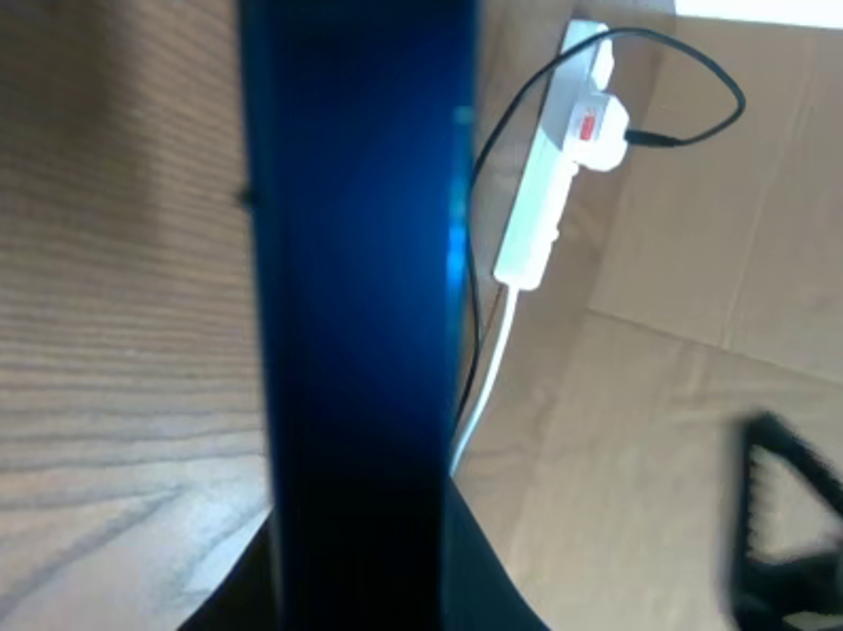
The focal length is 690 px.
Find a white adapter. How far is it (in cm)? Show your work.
Position in the image: (581, 123)
Endpoints: (536, 286), (609, 45)
Span in pixels = √((609 - 536)² + (286 - 45)²) = 252 px
True span ≈ 19.4 cm
Distance from the camera = focal length × true span / span in pixels = 690 × 19.4 / 252 = 53.1 cm
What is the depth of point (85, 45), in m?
0.173
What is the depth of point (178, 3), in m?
0.196
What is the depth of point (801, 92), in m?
0.845
